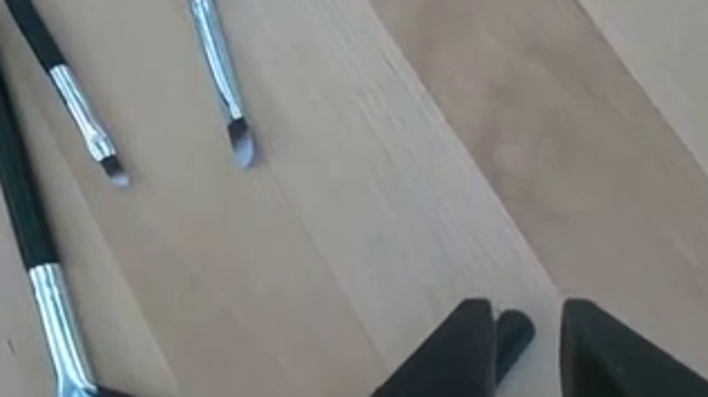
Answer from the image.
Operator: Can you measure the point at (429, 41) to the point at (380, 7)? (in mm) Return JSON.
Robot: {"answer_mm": 17}
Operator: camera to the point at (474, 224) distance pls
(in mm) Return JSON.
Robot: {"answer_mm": 182}
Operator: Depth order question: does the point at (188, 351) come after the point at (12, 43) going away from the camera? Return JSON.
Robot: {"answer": false}
